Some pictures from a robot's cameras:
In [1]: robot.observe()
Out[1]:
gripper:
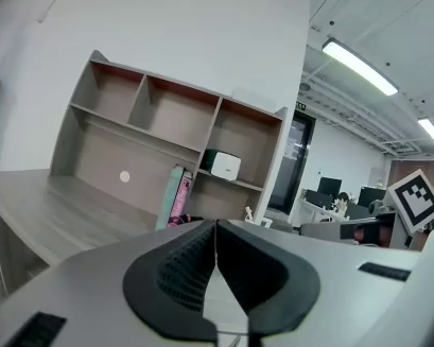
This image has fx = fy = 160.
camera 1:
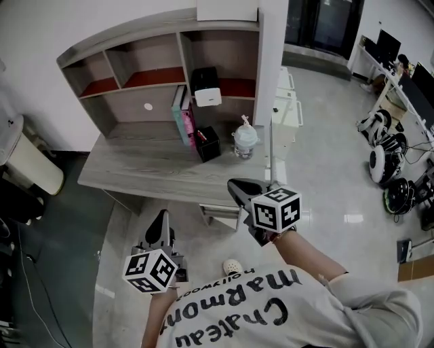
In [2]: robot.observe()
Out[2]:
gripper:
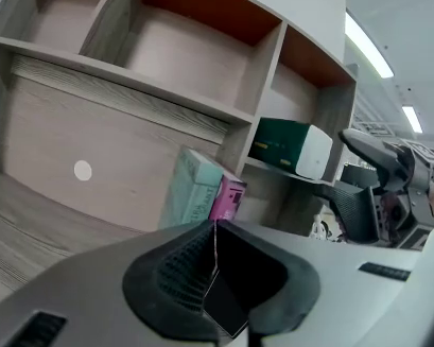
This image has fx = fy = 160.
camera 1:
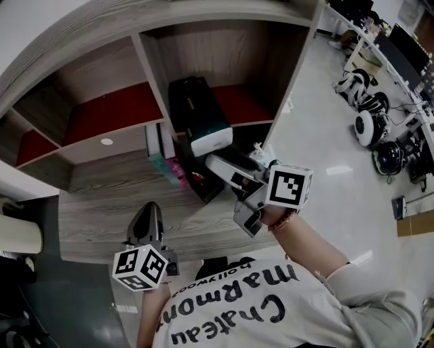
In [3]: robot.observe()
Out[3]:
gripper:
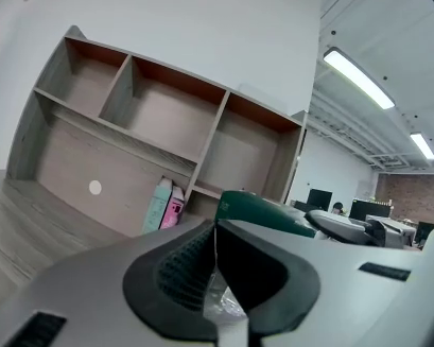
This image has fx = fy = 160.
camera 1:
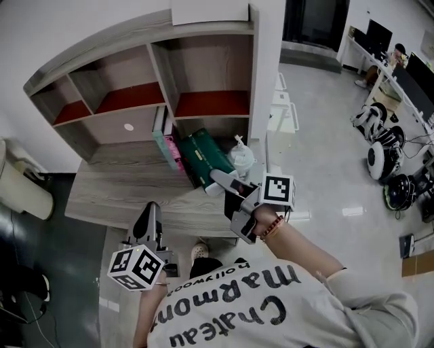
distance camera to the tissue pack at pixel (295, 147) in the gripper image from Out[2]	0.21 m
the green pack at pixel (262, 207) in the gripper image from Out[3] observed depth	0.22 m
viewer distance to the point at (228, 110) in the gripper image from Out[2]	0.23 m
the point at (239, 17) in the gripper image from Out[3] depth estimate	0.50 m
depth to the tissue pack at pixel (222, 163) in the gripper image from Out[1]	0.48 m
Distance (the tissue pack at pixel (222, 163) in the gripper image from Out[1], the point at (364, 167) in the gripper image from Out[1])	4.85 m
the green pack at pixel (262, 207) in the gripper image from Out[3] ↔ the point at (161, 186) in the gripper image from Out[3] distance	0.23 m
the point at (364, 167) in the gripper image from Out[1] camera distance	3.40 m
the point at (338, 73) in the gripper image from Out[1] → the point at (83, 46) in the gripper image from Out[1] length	3.05 m
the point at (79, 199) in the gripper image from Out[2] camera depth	0.33 m
